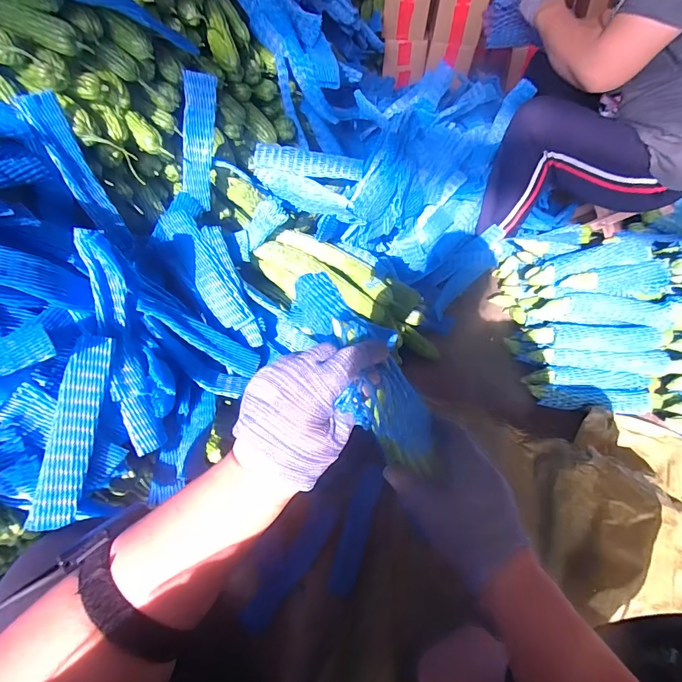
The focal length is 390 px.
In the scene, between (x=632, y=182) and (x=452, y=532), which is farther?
(x=632, y=182)

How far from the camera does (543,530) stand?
740 millimetres

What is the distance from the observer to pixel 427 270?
1073mm

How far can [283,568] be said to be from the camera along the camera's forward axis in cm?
69.4

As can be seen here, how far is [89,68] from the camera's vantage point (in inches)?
25.67

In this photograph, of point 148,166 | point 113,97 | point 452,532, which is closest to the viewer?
point 452,532

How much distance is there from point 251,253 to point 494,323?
675mm

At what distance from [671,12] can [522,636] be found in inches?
40.81

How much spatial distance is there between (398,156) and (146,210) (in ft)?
1.752

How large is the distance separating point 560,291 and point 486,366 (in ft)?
0.801

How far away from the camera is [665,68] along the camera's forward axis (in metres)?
0.815

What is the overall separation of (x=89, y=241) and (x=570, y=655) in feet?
2.211

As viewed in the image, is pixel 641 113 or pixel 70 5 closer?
pixel 70 5

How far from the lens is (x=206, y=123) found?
75.2 cm

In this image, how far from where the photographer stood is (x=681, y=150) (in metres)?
0.883

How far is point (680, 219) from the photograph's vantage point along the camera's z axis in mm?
1161

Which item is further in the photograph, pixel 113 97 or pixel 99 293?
pixel 113 97

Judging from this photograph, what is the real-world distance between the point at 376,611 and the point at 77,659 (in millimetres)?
549

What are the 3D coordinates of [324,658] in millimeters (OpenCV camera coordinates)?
(-26, 514, 637)

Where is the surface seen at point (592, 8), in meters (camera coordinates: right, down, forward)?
(0.879, -1.160, 1.374)

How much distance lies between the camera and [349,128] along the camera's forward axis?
111.4 cm

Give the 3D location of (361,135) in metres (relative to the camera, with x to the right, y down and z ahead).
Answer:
(0.059, -0.591, 1.131)

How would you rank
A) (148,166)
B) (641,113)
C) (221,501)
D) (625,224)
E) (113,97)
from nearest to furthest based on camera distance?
(221,501), (113,97), (148,166), (641,113), (625,224)
